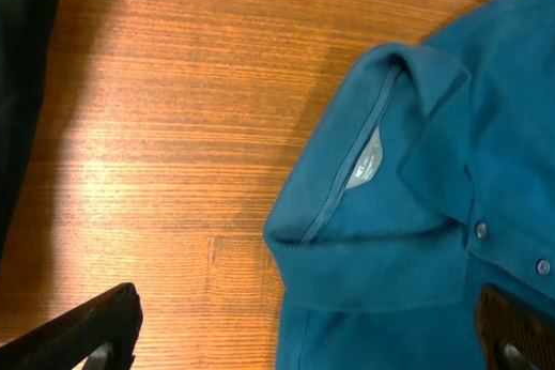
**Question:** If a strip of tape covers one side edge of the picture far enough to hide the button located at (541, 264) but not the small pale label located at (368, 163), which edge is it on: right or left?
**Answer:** Right

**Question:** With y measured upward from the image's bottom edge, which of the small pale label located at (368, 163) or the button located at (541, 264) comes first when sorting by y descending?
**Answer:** The small pale label

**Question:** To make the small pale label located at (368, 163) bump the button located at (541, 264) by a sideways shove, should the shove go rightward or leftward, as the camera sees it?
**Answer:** Rightward

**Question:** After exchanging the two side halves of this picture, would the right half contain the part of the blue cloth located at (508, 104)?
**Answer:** No

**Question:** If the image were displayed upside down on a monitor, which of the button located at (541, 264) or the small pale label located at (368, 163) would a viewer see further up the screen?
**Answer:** The button

